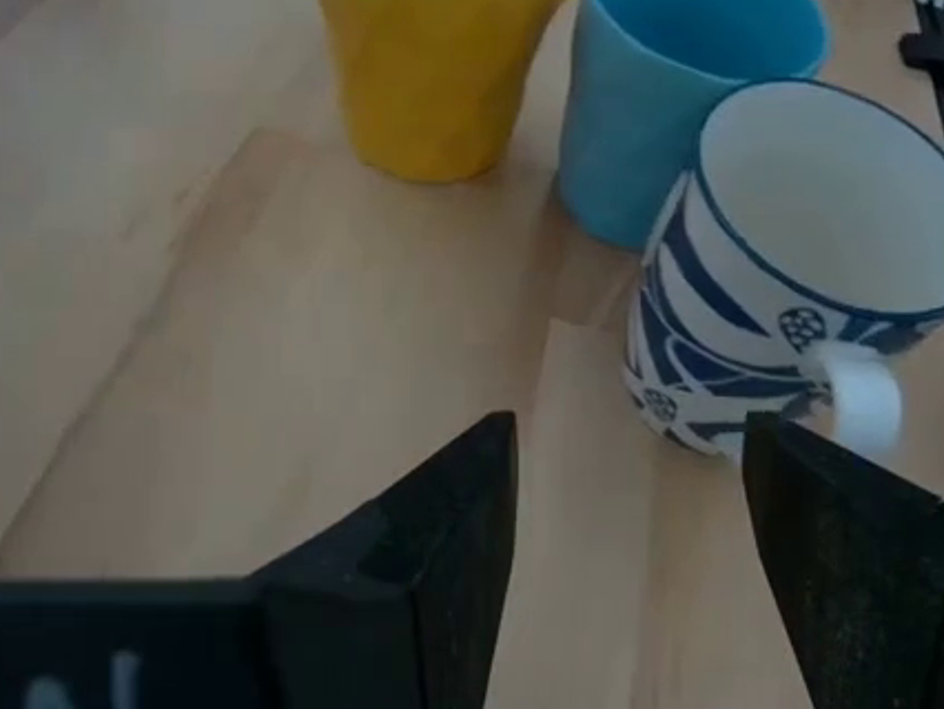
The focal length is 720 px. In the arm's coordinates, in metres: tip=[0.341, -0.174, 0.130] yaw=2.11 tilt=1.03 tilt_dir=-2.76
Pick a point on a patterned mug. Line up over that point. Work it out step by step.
Patterned mug: pixel (818, 258)
Going straight down, the gripper lands at: (497, 653)
Offset right in the image ≈ 0.071 m
Offset up in the image ≈ 0.089 m
Image right, in the arm's axes = (cos(yaw), sin(yaw)) = (cos(2.11), sin(2.11)) = (-0.513, 0.858)
Image up, in the arm's axes = (-sin(yaw), cos(yaw)) = (-0.858, -0.513)
Move = offset right * image right + offset up * image up = 0.071 * (-0.513, 0.858) + 0.089 * (-0.858, -0.513) = (-0.113, 0.015) m
Target = tip + move = (0.341, -0.174) + (-0.113, 0.015) = (0.228, -0.159) m
Distance to move = sqrt((-0.113)^2 + 0.015^2) = 0.114 m
Lined up to begin with (within 0.02 m)? 0.114 >= 0.02, so no
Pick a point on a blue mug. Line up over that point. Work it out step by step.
Blue mug: pixel (699, 21)
Going straight down, the gripper lands at: (497, 653)
Offset right in the image ≈ 0.053 m
Offset up in the image ≈ 0.220 m
Image right, in the arm's axes = (cos(yaw), sin(yaw)) = (cos(2.11), sin(2.11)) = (-0.513, 0.858)
Image up, in the arm's axes = (-sin(yaw), cos(yaw)) = (-0.858, -0.513)
Move = offset right * image right + offset up * image up = 0.053 * (-0.513, 0.858) + 0.220 * (-0.858, -0.513) = (-0.216, -0.067) m
Target = tip + move = (0.341, -0.174) + (-0.216, -0.067) = (0.125, -0.241) m
Distance to move = sqrt((-0.216)^2 + (-0.067)^2) = 0.226 m
Lined up to begin with (within 0.02 m)? 0.226 >= 0.02, so no
